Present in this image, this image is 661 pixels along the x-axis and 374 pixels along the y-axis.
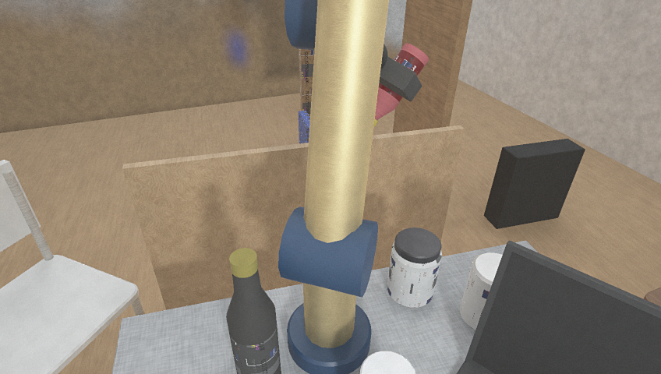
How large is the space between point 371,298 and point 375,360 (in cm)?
24.1

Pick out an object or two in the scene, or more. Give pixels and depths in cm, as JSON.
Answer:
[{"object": "jar", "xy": [414, 266], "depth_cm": 63.9}, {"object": "bottle", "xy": [252, 319], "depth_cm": 48.2}]

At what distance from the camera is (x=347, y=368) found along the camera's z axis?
22.82 inches

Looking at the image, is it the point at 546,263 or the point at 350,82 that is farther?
the point at 546,263

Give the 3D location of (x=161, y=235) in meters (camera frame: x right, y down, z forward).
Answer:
(-0.390, 0.113, 0.957)

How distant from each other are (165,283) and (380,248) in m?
0.575

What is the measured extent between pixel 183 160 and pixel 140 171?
0.287ft

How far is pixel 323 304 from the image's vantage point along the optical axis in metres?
0.539

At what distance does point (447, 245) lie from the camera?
223.6 centimetres

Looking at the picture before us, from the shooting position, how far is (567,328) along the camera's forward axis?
48.6cm

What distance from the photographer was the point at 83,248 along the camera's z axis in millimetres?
2188

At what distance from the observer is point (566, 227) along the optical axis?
7.794ft

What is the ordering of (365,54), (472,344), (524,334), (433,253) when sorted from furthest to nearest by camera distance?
(433,253) → (472,344) → (524,334) → (365,54)

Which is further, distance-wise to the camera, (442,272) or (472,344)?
(442,272)

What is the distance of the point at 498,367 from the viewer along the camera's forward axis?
1.859 ft

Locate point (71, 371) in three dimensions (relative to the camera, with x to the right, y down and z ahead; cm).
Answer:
(-100.4, 71.4, 160.6)

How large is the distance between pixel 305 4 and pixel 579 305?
1.556ft

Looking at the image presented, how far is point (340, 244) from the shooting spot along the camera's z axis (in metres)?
0.487
